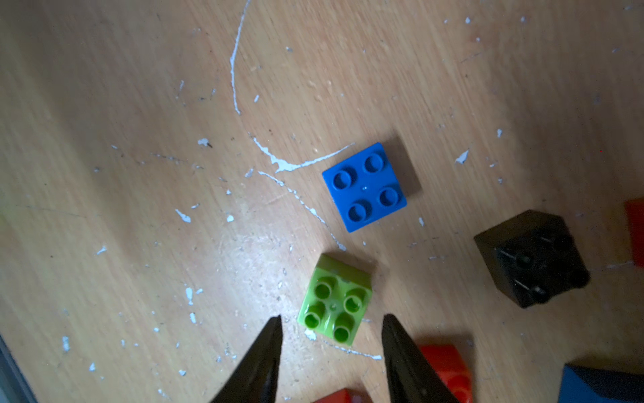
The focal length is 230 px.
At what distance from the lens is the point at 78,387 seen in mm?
167

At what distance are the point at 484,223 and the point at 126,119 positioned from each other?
8.59 inches

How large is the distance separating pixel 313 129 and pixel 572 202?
13.9 centimetres

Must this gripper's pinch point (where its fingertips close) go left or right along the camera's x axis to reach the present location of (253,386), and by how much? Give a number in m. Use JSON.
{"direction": "left", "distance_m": 0.023}

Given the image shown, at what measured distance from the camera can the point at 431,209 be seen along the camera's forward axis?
0.405 feet

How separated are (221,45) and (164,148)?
2.63 inches

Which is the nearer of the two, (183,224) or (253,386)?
(253,386)

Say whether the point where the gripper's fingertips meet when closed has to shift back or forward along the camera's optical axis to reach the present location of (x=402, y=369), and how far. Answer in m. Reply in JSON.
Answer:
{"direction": "back", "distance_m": 0.028}

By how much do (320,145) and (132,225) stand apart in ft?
0.434

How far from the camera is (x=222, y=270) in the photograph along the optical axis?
14.3cm

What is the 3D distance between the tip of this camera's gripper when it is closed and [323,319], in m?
0.024

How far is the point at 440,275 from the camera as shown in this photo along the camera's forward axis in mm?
126

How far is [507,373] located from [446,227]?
8.6cm

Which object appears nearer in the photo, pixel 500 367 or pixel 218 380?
pixel 500 367

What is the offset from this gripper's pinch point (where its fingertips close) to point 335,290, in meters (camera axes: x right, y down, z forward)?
(0.004, -0.007, 0.021)

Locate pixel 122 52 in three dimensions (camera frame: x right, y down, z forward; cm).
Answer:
(-12.3, -8.3, 13.6)

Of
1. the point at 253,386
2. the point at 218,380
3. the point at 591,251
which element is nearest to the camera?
the point at 253,386

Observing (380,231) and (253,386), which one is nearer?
(253,386)

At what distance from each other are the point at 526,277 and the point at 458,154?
0.204 feet

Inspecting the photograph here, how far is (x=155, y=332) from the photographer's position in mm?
154

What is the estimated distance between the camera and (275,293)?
0.458 ft

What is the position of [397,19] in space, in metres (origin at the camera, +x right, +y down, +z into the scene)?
(0.037, -0.086, 0.116)

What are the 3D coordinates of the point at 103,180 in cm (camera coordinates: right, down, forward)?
(-14.5, -1.2, 14.7)

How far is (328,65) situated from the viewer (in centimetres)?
12.3

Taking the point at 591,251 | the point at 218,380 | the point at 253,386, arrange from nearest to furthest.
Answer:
the point at 253,386
the point at 591,251
the point at 218,380

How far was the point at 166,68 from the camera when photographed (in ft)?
0.438

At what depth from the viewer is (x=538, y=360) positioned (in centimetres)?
12.5
